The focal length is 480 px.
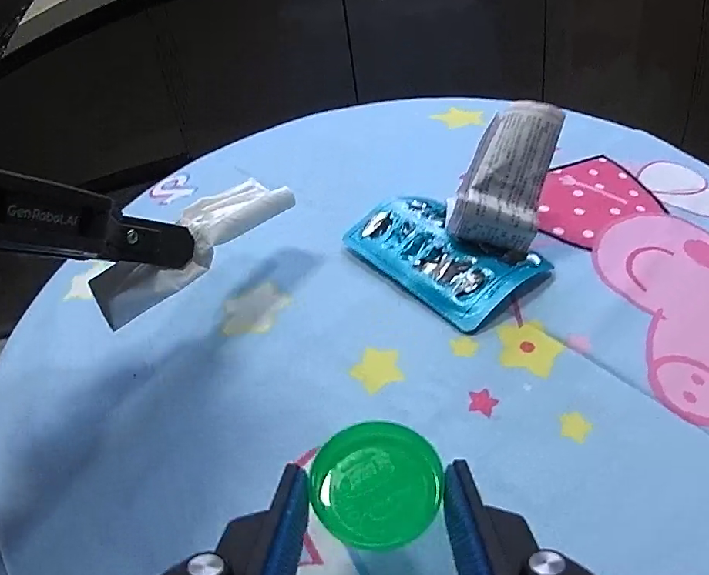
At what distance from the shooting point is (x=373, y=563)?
5.35 inches

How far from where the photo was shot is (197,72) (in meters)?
0.776

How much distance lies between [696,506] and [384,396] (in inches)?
5.26

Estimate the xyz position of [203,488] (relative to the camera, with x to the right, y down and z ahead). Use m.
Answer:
(-0.061, 0.077, 0.167)

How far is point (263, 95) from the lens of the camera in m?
0.811

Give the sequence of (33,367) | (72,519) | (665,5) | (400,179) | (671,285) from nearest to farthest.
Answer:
(72,519) → (671,285) → (33,367) → (400,179) → (665,5)

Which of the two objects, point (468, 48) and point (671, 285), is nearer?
point (671, 285)

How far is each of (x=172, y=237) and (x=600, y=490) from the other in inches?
7.90

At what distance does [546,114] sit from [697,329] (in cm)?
13.1

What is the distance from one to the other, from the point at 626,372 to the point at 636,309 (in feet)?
0.139

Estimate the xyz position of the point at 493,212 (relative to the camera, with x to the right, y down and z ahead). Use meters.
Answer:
(0.065, -0.037, 0.217)

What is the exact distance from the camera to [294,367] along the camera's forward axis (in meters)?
0.208

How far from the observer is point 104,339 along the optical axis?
0.243 meters

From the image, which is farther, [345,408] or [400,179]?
[400,179]

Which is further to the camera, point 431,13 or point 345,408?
point 431,13

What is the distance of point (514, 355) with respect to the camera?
0.194 m

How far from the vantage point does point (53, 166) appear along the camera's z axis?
875 mm

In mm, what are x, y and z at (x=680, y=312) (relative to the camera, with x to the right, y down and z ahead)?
(164, 7, 198)

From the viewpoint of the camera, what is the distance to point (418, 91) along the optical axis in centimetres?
80.5

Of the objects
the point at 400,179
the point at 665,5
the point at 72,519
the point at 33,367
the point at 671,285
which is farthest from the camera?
the point at 665,5

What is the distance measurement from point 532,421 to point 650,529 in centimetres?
6.3

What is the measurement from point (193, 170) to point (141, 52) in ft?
1.797

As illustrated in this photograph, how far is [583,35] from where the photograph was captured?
0.700 metres
